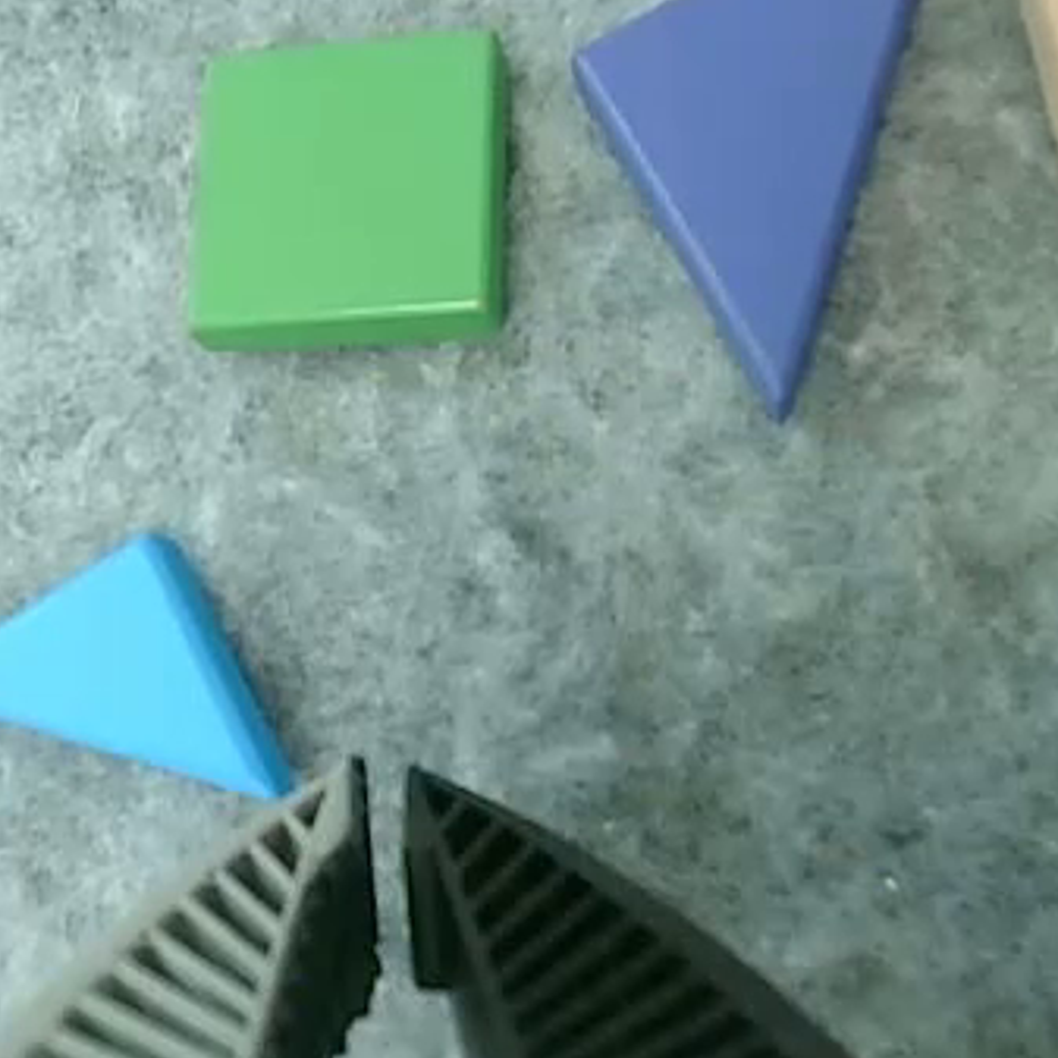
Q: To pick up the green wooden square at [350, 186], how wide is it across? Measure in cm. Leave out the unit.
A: 3.7
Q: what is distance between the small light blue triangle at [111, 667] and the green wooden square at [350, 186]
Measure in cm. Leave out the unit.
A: 6.1
